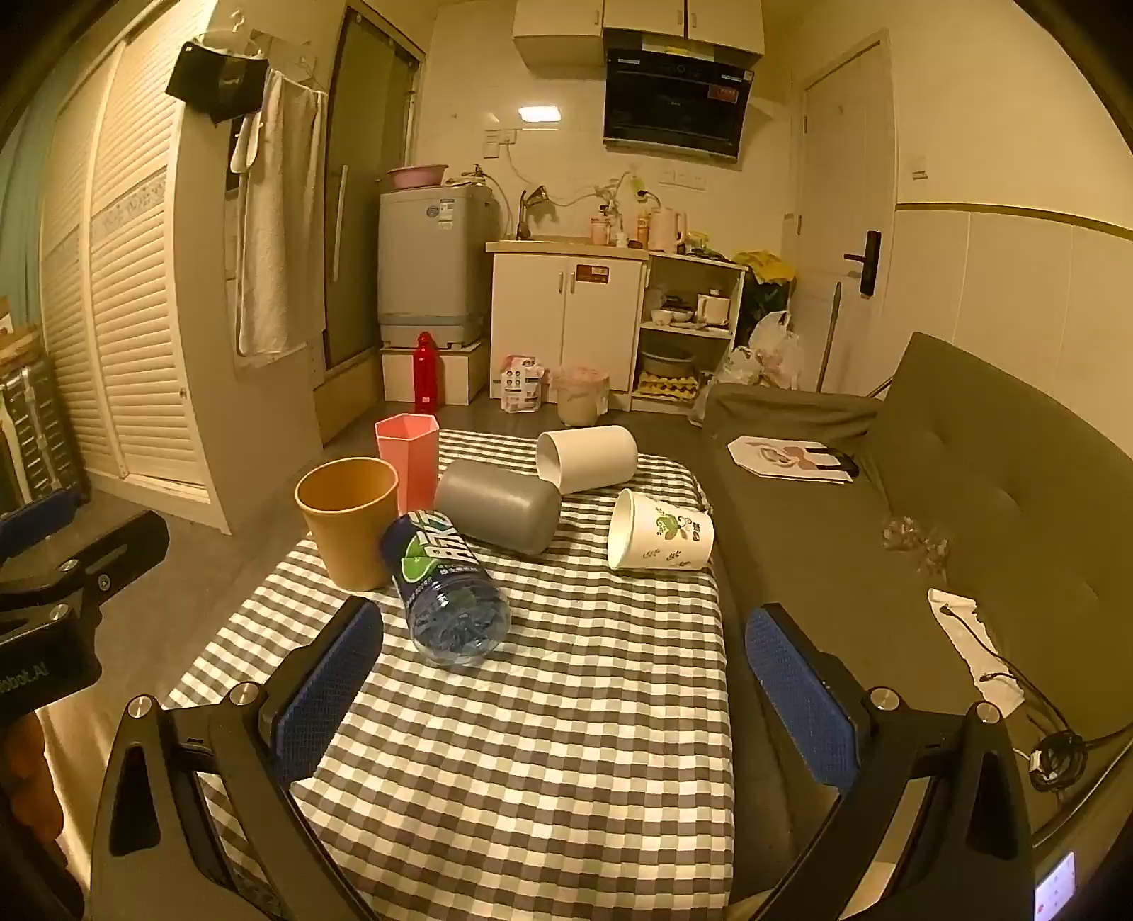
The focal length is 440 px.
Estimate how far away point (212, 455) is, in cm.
97.9
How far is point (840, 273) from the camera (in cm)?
142.1
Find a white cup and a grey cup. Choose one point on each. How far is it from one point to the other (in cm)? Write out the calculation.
White cup: pixel (651, 532), depth ~ 35.2 cm
Grey cup: pixel (501, 506), depth ~ 37.2 cm
Gap across the image ~ 12.7 cm
Depth gap = 37.2 - 35.2 = 2.0 cm
Total distance = sqrt(gap across the image**2 + depth gap**2) = sqrt(12.7**2 + 2.0**2) = 12.9 cm
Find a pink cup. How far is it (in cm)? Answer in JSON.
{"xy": [415, 465], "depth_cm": 40.0}
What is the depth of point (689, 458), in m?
1.73
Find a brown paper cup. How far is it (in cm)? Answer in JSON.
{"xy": [348, 519], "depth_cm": 29.3}
